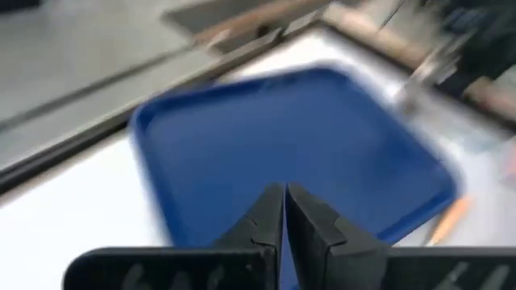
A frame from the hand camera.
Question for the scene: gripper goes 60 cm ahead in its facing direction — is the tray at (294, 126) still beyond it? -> No.
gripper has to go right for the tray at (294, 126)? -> Yes.
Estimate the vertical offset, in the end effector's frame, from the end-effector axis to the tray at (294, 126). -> Down: 6.6 cm.
